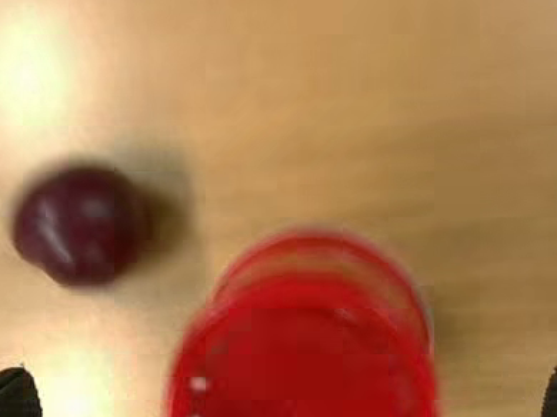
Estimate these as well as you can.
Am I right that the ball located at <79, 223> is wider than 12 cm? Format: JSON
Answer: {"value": false}
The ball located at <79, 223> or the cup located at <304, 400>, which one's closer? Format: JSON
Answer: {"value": "cup"}
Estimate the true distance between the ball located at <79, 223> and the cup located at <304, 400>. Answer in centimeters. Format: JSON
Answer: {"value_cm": 12.4}
